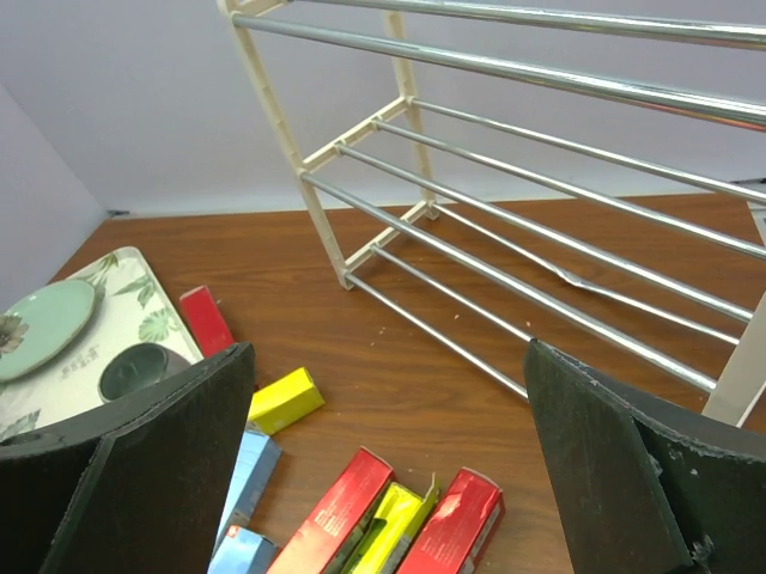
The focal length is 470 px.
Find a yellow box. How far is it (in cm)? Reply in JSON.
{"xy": [289, 400], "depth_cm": 50.6}
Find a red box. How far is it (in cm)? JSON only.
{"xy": [453, 538], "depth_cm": 37.1}
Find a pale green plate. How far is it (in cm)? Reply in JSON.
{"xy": [49, 317], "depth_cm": 74.4}
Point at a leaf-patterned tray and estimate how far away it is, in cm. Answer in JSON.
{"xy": [134, 313], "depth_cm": 71.4}
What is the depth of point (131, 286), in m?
0.76
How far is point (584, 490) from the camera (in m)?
0.10
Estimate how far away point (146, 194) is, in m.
0.92
